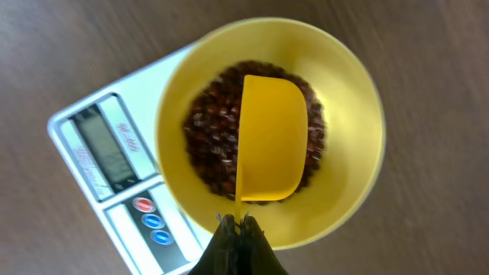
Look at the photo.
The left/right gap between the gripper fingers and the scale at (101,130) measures 105 millimetres left.
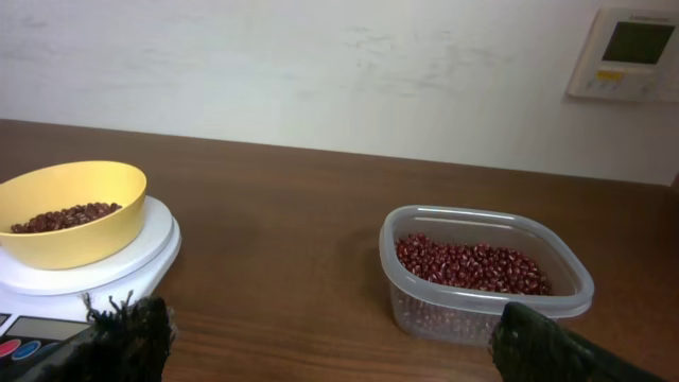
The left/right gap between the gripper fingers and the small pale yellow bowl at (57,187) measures 270 millimetres left.
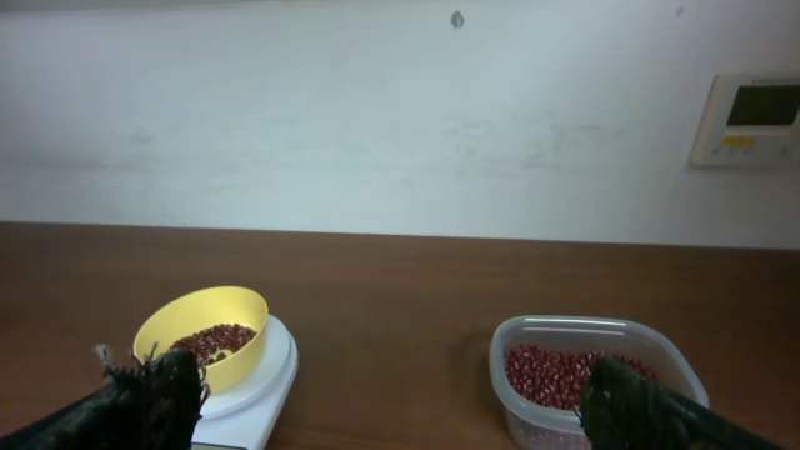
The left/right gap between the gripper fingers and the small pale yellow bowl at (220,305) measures 193 millimetres left.
